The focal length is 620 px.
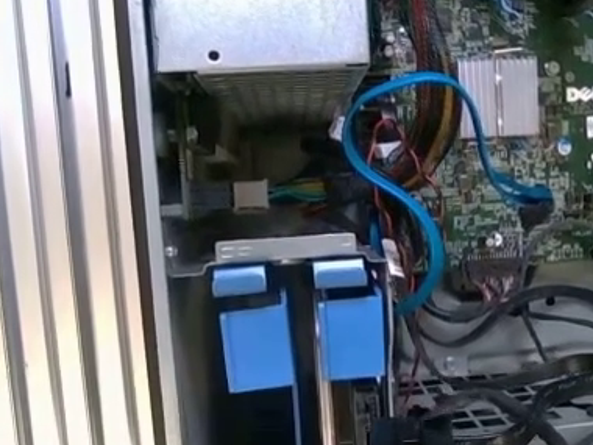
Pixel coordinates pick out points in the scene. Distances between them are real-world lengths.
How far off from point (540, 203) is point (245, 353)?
213 millimetres

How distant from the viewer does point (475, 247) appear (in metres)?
0.339

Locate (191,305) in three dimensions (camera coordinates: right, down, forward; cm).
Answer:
(-3.4, 2.7, 20.4)

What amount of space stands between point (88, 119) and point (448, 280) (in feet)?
0.701

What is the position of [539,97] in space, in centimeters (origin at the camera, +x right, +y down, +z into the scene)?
(13.5, -7.0, 33.7)

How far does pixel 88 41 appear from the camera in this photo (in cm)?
33.8

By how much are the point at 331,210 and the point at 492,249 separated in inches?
4.42

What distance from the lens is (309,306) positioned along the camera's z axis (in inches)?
8.17

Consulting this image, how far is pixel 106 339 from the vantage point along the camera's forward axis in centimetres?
34.1

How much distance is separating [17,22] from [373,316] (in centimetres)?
25.5

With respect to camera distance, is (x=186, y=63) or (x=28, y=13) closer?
(x=186, y=63)

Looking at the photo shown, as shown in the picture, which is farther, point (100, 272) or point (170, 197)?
point (100, 272)

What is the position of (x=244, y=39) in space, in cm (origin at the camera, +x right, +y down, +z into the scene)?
(-1.5, -5.3, 18.5)

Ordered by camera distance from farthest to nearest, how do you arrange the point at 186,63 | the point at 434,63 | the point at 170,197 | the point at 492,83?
the point at 492,83, the point at 434,63, the point at 170,197, the point at 186,63

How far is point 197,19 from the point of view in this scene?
0.184m

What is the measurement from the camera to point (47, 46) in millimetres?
338

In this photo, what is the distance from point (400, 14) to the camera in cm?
27.2

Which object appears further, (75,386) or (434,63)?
(75,386)

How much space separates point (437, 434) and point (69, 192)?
26.2cm

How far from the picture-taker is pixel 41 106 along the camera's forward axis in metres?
0.338

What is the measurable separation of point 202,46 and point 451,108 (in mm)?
129

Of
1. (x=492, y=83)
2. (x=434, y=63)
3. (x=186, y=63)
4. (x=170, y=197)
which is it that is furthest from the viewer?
(x=492, y=83)

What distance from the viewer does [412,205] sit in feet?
0.754
